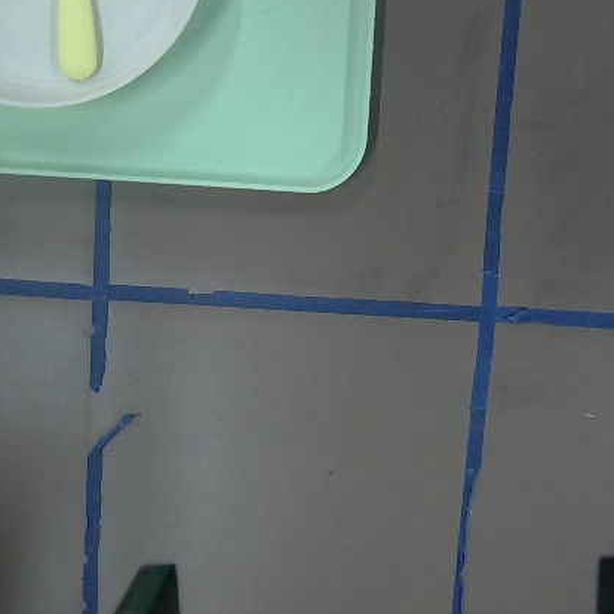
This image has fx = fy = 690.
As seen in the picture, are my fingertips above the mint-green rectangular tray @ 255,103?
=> no
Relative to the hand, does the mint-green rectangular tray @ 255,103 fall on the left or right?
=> left
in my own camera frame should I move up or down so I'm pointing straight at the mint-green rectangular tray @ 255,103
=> up
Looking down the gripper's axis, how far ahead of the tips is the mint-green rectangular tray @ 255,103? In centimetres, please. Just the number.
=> 27.0
